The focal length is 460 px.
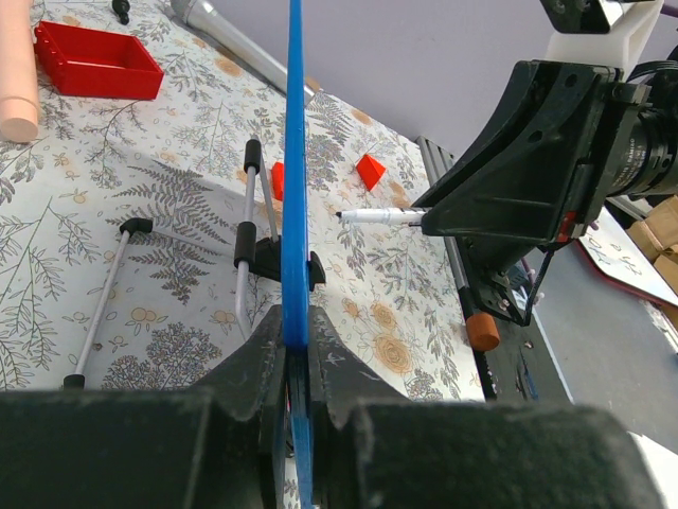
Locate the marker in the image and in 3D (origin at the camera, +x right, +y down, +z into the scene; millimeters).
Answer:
(378, 216), at (22, -22, 268)

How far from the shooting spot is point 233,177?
1.497 ft

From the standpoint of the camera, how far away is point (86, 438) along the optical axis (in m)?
0.030

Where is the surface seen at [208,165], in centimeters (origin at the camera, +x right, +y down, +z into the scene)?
(-13.1, -8.8, 44.5)

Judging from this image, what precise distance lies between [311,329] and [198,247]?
273 mm

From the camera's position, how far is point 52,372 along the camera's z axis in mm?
241

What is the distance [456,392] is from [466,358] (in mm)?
54

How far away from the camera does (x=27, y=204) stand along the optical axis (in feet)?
0.985

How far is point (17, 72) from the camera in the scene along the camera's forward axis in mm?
333

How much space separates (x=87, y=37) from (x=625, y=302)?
92.4 cm

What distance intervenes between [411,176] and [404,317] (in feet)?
1.010

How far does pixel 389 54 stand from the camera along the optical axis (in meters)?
0.752

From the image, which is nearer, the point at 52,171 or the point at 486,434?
the point at 486,434

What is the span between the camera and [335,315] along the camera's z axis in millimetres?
405

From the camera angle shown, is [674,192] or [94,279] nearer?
[94,279]

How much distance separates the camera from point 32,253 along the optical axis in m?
0.279

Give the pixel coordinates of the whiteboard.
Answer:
(295, 159)

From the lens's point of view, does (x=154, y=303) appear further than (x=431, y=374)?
No

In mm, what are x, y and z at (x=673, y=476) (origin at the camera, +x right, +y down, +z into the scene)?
(372, 248, 532)
